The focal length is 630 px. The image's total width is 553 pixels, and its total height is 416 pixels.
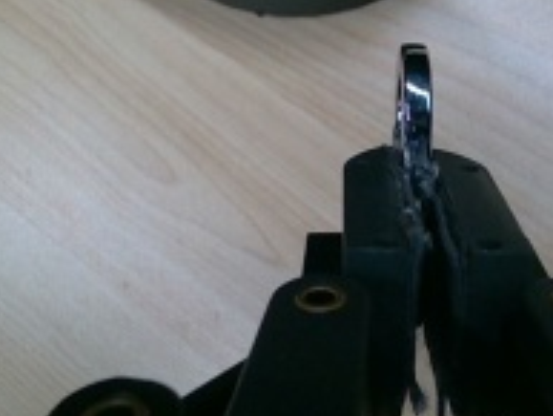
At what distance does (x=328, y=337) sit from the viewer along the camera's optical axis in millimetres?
68

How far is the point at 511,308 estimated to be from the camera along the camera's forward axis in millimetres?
75

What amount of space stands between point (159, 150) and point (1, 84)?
2.61 inches

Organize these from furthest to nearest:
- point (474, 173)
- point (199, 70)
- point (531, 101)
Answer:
point (199, 70), point (531, 101), point (474, 173)

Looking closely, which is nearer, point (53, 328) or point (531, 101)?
point (531, 101)

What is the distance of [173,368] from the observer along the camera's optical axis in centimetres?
22.8

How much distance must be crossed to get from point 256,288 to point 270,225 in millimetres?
23

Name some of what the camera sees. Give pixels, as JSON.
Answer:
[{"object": "small metal ring", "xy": [414, 101]}]

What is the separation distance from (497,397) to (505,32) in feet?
0.554

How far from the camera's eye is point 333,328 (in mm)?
69

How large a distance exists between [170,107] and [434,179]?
0.152 m

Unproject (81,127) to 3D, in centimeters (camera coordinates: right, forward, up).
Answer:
(-7.1, 23.9, 3.0)

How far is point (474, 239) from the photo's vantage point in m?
0.078

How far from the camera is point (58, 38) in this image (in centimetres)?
24.3

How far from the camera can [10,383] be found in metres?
0.239

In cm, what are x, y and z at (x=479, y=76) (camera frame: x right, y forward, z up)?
(7.3, 21.4, 4.7)

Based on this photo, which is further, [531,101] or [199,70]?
[199,70]

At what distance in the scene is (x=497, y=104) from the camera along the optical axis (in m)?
0.212
